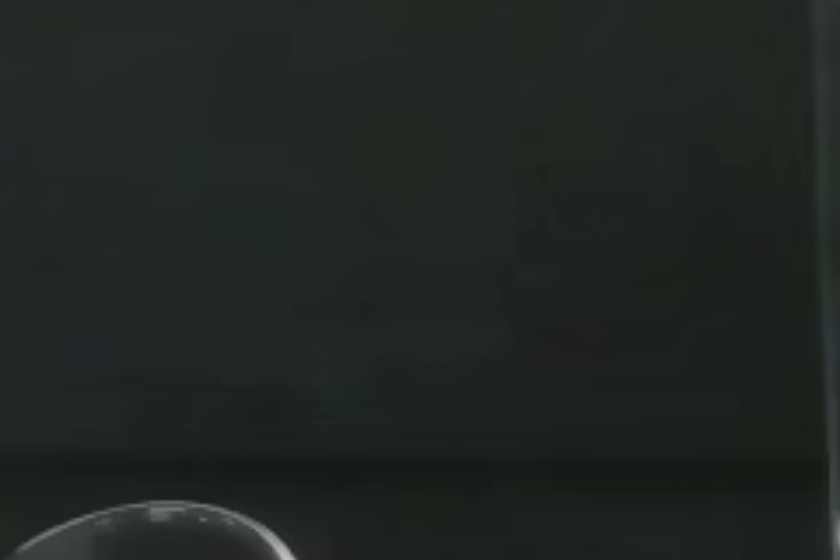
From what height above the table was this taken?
38.2 centimetres.
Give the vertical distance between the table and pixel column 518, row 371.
0.0 centimetres.
